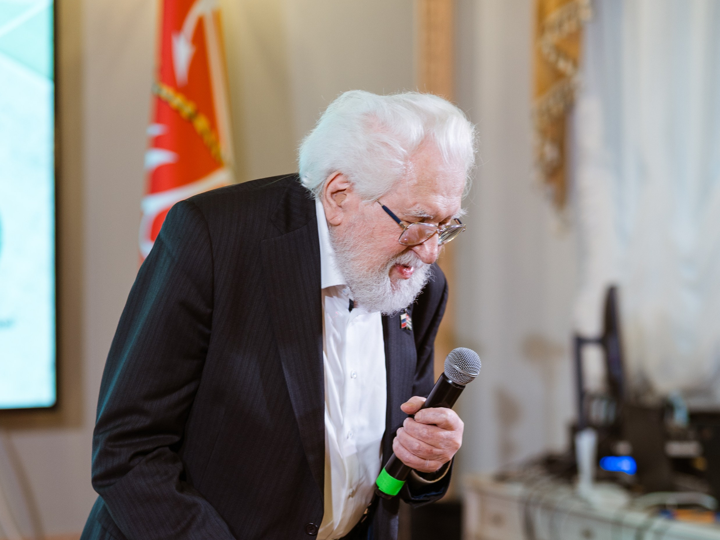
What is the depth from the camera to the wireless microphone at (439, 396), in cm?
394.0
